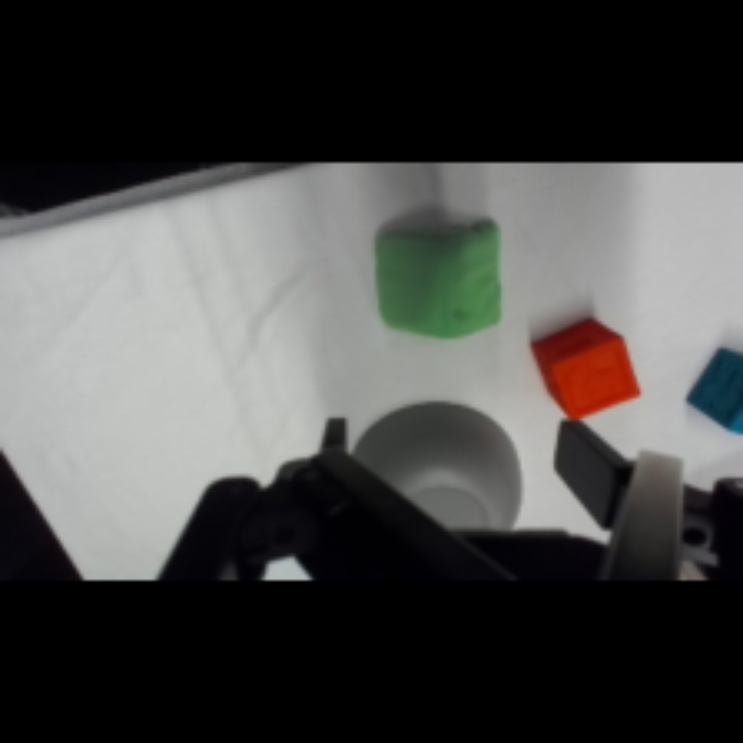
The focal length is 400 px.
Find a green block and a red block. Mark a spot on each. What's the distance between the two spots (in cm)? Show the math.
Green block: at (439, 280), depth ≈ 30.9 cm
Red block: at (585, 369), depth ≈ 31.1 cm
Gap across the image ≈ 13.3 cm
Depth gap = 31.1 - 30.9 = 0.2 cm
Distance = √(gap across the image² + depth gap²) = √(13.3² + 0.2²) = 13.3 cm
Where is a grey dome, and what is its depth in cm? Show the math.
Position in the image: (436, 469)
Edge pixels: (389, 412), (515, 509)
Span in the image = √((515 - 389)² + (509 - 412)²) = 159 px
Actual span ≈ 14.2 cm
Distance from the camera = focal length · actual span / span in the image = 400 · 14.2 / 159 = 35.7 cm
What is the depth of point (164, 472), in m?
0.416
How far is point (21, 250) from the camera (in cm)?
34.0
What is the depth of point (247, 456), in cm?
40.6
